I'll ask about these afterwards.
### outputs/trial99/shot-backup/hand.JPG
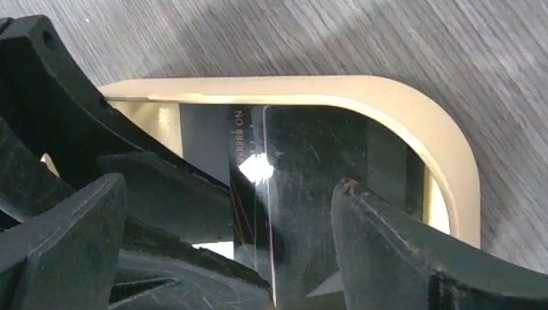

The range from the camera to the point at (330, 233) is 0.18 metres.
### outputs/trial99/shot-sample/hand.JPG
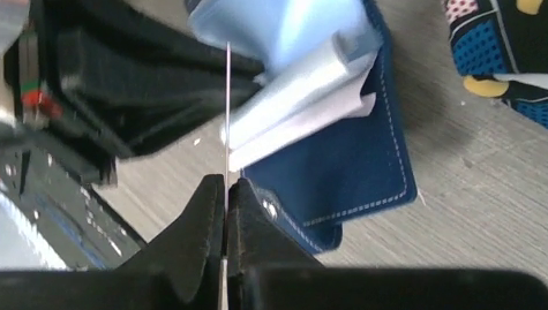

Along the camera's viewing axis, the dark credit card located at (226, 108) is 0.26 metres out.
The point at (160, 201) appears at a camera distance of 0.38 metres.
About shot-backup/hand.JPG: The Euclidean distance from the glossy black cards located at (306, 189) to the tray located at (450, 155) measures 0.05 metres.
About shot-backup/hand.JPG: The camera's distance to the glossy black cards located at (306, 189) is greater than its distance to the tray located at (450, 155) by 0.03 metres.
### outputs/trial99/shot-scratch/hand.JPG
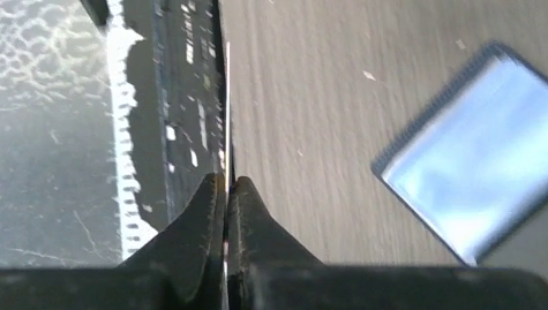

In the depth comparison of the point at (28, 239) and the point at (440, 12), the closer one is the point at (440, 12).
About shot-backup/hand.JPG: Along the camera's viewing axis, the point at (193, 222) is 0.20 metres out.
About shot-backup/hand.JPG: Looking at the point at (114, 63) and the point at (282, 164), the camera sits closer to the point at (282, 164).
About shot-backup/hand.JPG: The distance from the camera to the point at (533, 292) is 0.07 metres.
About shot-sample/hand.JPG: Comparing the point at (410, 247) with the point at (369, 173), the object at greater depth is the point at (410, 247).
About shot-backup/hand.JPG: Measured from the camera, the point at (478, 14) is 0.16 metres away.
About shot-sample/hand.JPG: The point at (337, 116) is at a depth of 0.22 metres.
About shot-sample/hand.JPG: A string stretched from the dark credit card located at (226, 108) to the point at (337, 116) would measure 0.06 metres.
